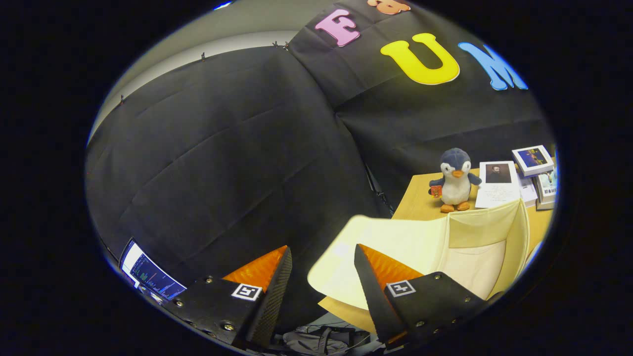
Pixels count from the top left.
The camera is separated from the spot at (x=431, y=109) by 554 millimetres.
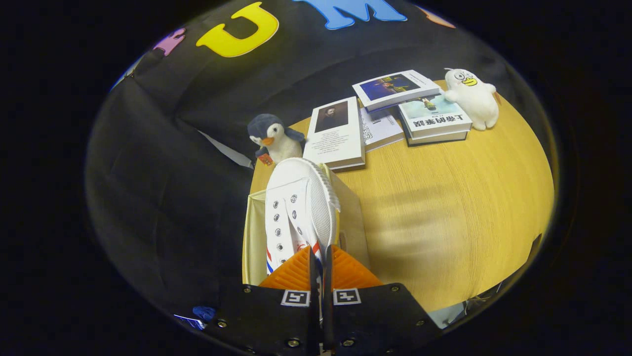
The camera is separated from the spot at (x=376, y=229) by 333 millimetres.
